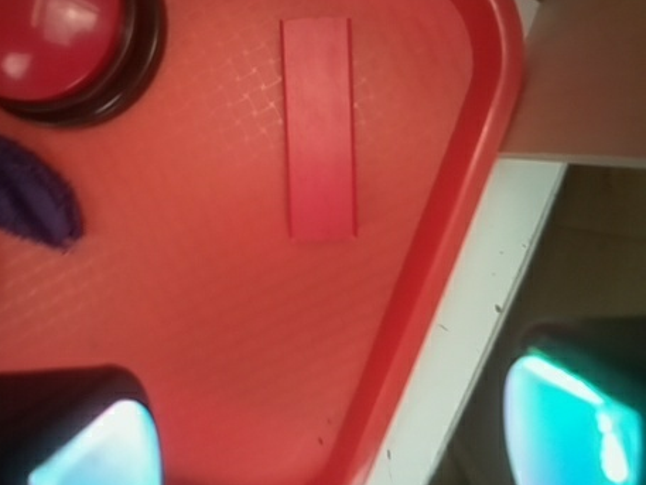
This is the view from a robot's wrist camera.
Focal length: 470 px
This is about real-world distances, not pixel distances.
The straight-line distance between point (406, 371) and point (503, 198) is 4 in.
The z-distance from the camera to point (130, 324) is 9 in.
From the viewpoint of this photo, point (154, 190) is 8 in away.
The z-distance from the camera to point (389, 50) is 8 in.
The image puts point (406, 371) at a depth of 9 in.
